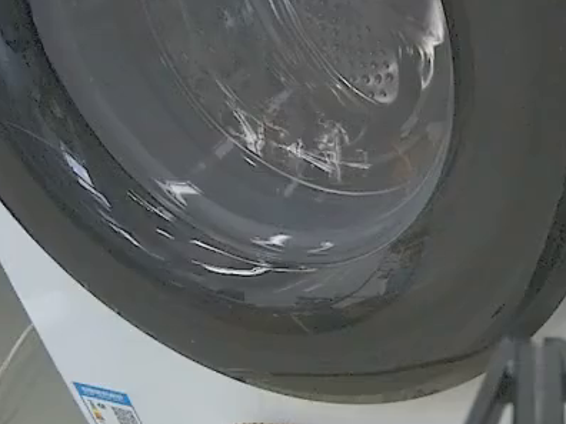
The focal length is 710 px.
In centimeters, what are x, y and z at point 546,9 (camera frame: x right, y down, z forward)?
(11.6, -9.4, 31.5)

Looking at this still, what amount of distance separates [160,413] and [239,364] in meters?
0.204

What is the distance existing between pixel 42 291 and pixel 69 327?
0.040 meters

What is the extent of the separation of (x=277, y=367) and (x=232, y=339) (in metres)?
0.041

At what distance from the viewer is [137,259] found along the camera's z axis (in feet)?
1.911

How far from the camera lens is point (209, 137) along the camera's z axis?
0.575 meters

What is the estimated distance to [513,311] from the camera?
0.391 metres

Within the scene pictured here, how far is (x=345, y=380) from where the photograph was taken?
505 mm

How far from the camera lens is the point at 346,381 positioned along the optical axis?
0.503 meters

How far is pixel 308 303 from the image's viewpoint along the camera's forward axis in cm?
50.5

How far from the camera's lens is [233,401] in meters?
0.664

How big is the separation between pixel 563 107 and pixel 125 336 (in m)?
0.483

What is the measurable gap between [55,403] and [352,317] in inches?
25.44

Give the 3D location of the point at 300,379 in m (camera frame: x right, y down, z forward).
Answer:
(0.010, 0.123, 0.532)

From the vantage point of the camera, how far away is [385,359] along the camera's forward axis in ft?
1.557

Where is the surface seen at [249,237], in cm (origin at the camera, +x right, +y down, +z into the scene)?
(-2.4, 2.0, 56.4)

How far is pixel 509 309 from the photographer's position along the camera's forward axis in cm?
39.4
